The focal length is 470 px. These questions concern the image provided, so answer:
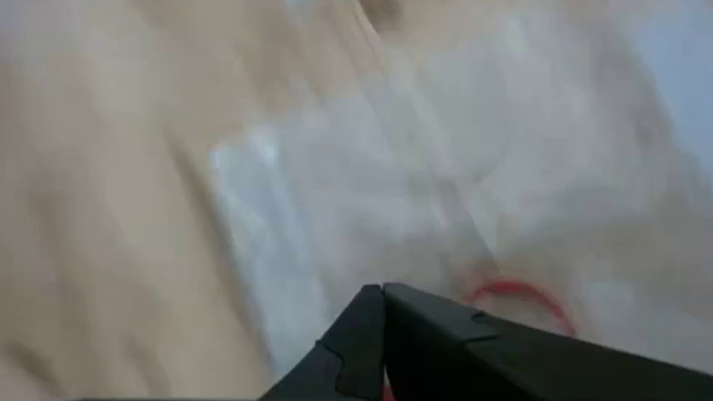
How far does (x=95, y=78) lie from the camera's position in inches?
6.26

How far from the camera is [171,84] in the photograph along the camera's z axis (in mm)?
150

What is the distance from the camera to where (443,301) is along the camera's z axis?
0.311 feet

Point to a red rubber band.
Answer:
(523, 301)

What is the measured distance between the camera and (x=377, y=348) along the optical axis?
0.237 ft

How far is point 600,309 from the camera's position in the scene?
106mm

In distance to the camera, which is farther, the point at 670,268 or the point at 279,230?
the point at 279,230

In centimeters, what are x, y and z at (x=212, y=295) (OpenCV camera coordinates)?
(-4.2, 2.8, 13.3)

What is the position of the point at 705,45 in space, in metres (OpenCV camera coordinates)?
(0.079, -0.035, 0.110)

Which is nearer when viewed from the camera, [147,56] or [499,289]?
[499,289]

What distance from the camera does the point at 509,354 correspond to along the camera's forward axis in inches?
2.34

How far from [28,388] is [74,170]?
0.244 ft

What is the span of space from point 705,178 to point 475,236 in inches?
2.00

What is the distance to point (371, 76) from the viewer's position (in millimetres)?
131

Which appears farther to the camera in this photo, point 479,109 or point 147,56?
point 147,56

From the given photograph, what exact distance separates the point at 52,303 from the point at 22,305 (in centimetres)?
1.3

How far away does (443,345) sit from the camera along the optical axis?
7.0cm

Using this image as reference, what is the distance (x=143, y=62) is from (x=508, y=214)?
0.412 feet
